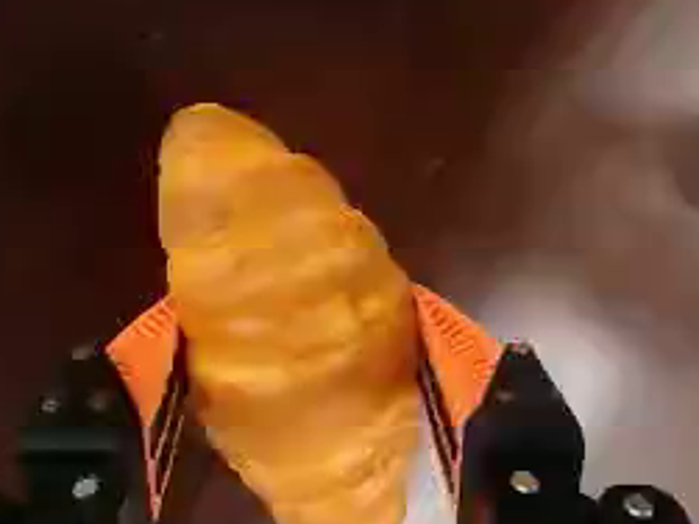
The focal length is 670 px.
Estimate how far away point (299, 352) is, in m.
0.160
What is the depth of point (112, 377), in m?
0.138
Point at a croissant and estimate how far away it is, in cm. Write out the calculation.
Location: (288, 291)
Opposite edges: (187, 359), (413, 311)
Size in pixels = √((413 − 187)² + (359 − 311)²) = 231 px
Physical size ≈ 5.8 cm
Distance from the camera = focal length × physical size ÷ size in pixels = 670 × 5.8 ÷ 231 = 16.8 cm
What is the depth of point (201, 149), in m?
0.165
